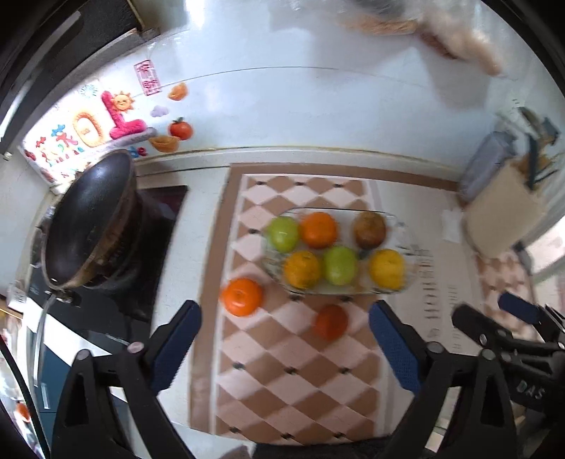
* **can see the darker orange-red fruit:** yep
